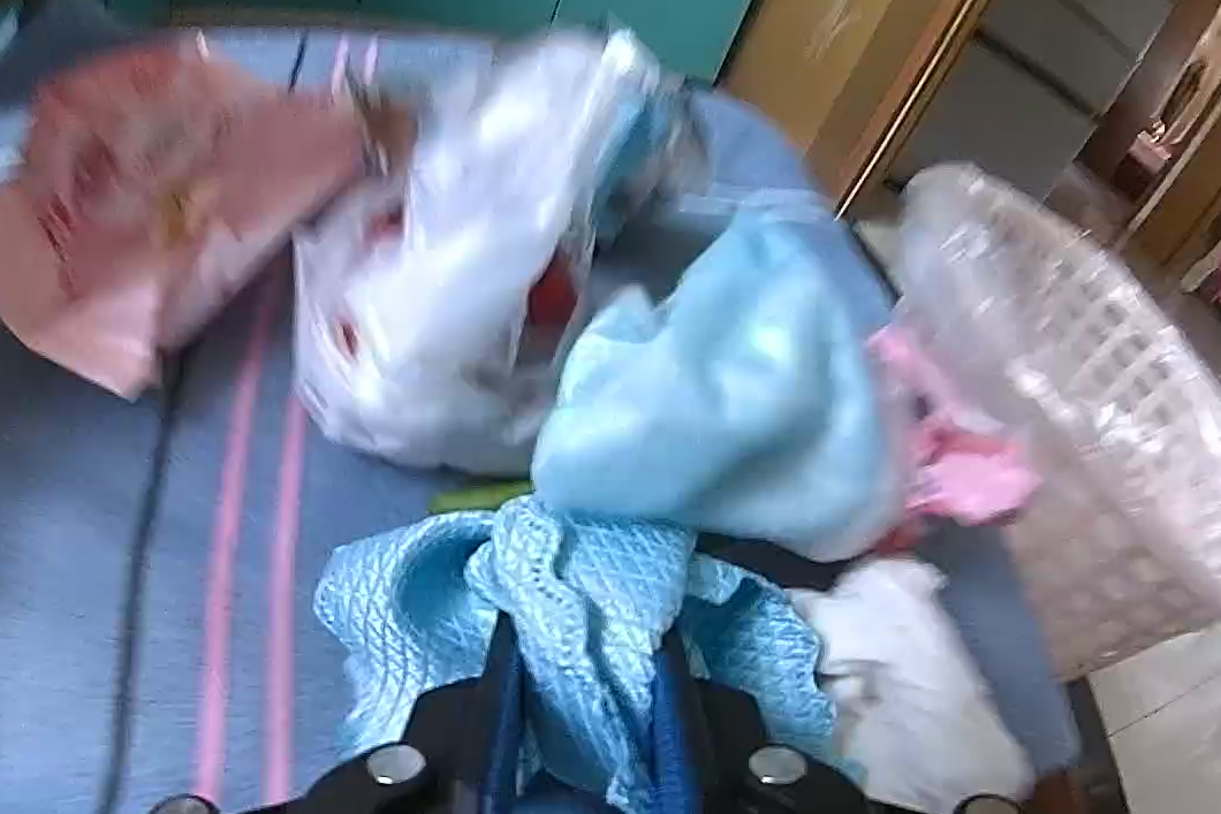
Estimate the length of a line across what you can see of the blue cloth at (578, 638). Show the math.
Real size ≈ 4.5 cm
Endpoints: (547, 772), (607, 518)
Size in the image = √((607 − 547)² + (772 − 518)²) = 261 px
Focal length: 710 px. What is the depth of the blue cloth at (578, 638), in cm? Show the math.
Depth = focal length × real size ÷ size in the image = 710 × 4.5 ÷ 261 = 12.2 cm
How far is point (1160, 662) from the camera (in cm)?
88.8
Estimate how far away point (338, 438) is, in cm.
15.7
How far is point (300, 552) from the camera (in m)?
0.15
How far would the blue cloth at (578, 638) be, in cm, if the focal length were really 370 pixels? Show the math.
Depth = focal length × real size ÷ size in the image = 370 × 4.5 ÷ 261 = 6.4 cm
